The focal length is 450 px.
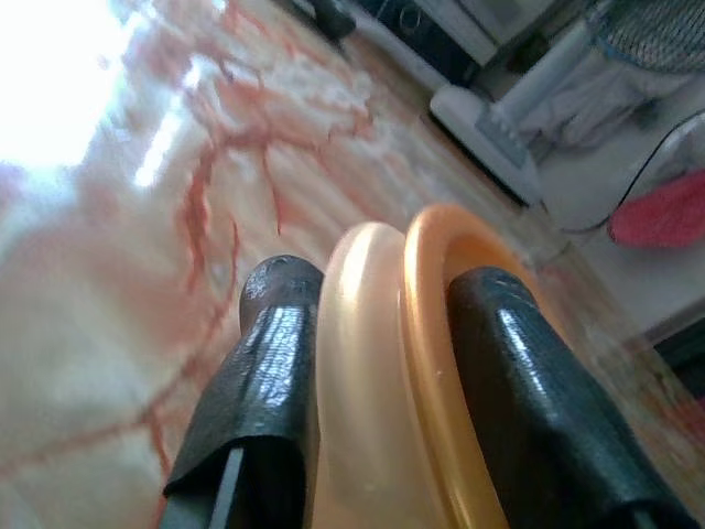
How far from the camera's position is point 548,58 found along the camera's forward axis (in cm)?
72.3

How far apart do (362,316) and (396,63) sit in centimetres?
83.2

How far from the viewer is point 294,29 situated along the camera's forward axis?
0.49m

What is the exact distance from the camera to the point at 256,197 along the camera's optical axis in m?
0.22

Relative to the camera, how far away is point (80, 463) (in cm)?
10.0

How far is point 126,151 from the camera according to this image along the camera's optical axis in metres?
0.18

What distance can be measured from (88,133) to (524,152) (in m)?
0.67

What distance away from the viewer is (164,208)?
0.17m

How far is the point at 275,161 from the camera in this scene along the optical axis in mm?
259

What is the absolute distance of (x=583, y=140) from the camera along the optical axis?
0.97 meters

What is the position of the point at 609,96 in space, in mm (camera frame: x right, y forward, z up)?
(520, 907, 344)

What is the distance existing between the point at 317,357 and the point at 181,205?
13.3 centimetres

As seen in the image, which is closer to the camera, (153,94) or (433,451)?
(433,451)

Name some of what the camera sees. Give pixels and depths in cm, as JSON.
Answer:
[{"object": "bowl", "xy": [398, 332], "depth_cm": 7.8}]

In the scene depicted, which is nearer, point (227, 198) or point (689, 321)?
point (227, 198)

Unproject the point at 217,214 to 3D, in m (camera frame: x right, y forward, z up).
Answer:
(-0.060, 0.192, 0.021)

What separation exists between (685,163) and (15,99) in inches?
39.09

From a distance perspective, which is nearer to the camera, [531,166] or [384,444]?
[384,444]
